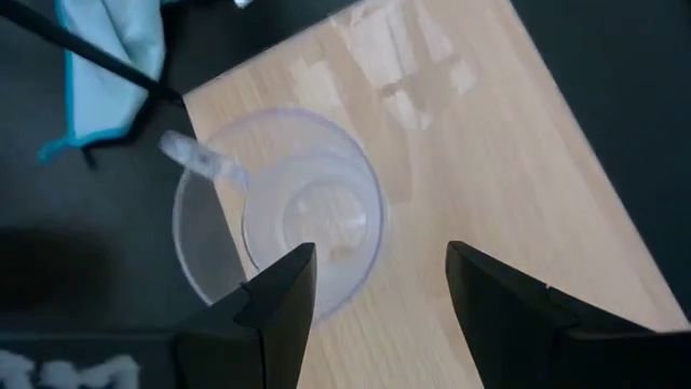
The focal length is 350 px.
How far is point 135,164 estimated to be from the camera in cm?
27.4

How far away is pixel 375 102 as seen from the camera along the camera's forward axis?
20.8cm

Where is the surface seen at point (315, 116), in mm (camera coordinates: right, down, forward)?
(-18, -48, 209)

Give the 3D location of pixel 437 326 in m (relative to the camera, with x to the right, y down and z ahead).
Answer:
(0.047, 0.068, 0.182)

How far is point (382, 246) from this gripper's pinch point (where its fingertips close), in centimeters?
8.5

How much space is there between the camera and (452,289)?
0.329 feet

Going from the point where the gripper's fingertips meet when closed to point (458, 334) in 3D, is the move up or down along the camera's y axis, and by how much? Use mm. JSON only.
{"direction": "down", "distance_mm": 52}

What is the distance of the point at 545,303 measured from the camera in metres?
0.067

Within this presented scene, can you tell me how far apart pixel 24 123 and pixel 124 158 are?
0.351 feet

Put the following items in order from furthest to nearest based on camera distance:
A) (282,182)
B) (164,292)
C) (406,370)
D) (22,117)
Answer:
(22,117), (164,292), (282,182), (406,370)

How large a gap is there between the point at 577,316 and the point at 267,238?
0.568ft

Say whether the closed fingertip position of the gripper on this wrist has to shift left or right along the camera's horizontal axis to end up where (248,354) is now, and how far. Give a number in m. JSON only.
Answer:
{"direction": "left", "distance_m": 0.026}

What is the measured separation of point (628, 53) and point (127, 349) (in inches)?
11.77

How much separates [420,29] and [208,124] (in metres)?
0.139

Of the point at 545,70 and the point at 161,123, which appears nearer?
the point at 545,70

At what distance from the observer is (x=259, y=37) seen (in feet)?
0.865

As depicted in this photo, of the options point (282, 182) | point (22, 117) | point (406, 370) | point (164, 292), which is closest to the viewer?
point (406, 370)

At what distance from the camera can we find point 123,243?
0.884 ft

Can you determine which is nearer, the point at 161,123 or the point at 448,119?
the point at 448,119

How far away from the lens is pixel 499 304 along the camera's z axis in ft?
0.249

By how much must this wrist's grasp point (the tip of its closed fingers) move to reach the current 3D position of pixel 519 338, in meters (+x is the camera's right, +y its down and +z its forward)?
(0.024, 0.009, -0.040)

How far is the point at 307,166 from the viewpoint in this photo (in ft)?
0.687

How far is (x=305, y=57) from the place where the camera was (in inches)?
8.26

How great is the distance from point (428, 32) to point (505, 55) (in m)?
0.046

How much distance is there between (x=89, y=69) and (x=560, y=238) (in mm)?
350

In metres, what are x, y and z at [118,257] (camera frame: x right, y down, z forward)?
(-0.177, 0.047, 0.269)

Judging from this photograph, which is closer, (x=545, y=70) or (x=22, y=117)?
(x=545, y=70)
